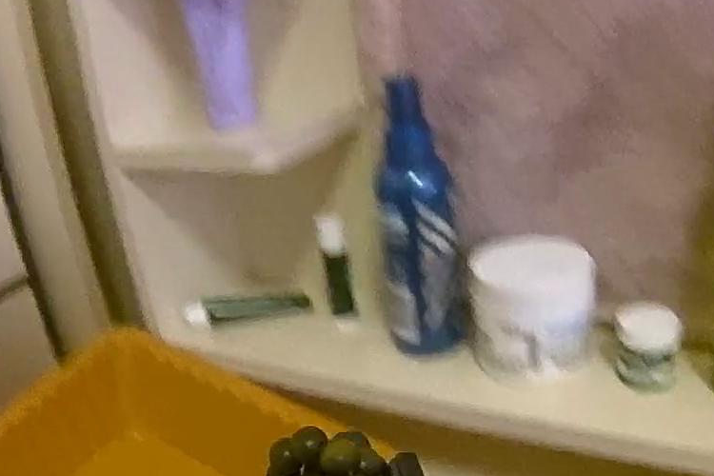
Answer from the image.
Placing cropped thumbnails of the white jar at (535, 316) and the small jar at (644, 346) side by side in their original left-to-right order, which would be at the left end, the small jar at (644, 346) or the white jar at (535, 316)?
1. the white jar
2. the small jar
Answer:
1
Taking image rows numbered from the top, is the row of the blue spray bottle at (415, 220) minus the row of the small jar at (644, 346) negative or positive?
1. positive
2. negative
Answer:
2
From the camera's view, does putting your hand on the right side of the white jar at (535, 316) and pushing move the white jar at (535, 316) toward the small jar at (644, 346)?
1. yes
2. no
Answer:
2
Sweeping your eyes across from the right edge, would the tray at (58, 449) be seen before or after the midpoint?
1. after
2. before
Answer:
1
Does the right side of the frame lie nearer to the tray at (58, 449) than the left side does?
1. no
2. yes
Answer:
1
